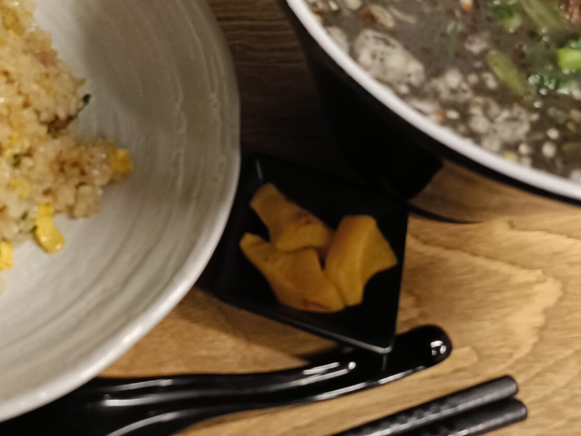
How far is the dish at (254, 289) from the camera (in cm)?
34.3
